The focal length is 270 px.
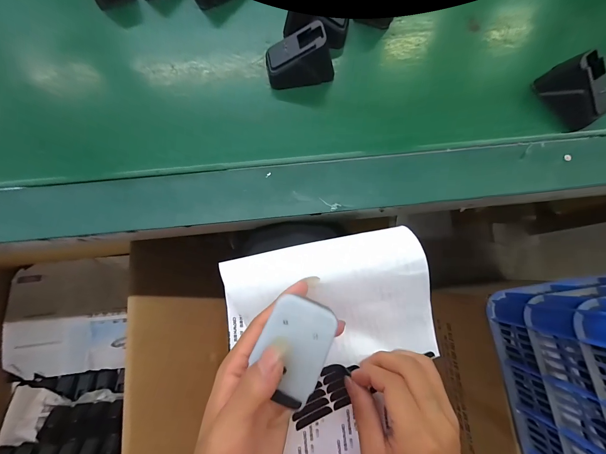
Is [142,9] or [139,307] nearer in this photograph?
[142,9]

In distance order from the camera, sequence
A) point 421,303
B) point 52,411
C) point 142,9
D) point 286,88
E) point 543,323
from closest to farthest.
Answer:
point 421,303
point 286,88
point 142,9
point 543,323
point 52,411

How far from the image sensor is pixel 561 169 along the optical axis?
277mm

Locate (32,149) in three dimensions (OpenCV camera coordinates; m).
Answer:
(-1.212, -0.350, 1.206)

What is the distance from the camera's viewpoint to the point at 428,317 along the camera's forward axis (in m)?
0.26

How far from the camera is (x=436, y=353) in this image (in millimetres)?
277

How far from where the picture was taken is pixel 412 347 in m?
0.27

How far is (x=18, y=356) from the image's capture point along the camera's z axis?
0.64m

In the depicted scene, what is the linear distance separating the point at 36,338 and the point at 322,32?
90.5 cm

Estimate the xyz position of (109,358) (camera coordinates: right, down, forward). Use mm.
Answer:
(-458, 312, 638)

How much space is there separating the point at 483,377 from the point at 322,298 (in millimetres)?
700

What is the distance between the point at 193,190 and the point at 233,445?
21.1 centimetres

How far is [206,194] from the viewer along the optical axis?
271mm

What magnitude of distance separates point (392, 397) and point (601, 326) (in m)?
0.36

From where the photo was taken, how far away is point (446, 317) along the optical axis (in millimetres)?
741

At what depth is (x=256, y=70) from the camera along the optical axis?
29.3cm

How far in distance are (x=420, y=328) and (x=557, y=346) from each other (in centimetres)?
34.4

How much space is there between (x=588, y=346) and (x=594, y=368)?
28 millimetres

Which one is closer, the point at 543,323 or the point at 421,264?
the point at 421,264

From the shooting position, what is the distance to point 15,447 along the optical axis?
0.59m

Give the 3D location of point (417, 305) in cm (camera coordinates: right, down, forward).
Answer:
(11.0, 7.5, 25.6)

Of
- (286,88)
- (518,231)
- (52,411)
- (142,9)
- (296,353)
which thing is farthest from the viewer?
(518,231)

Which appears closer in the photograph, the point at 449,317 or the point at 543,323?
the point at 543,323
